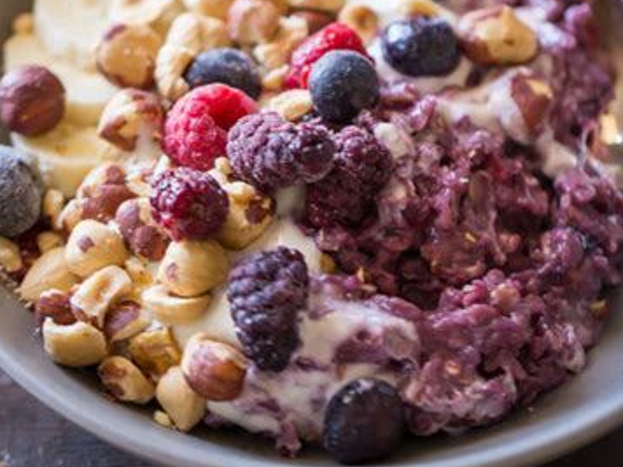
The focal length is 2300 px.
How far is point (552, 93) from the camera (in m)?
0.445
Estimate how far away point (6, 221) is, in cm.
43.0
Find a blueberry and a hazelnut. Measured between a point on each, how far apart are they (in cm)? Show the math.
Blueberry: pixel (363, 422), depth ≈ 40.1 cm
Hazelnut: pixel (496, 37), depth ≈ 44.5 cm
Offset in the image plane ≈ 7.1 cm
Depth offset = 44.5 - 40.1 = 4.4 cm
Total distance = √(offset in the image plane² + depth offset²) = √(7.1² + 4.4²) = 8.4 cm
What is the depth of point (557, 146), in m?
0.442
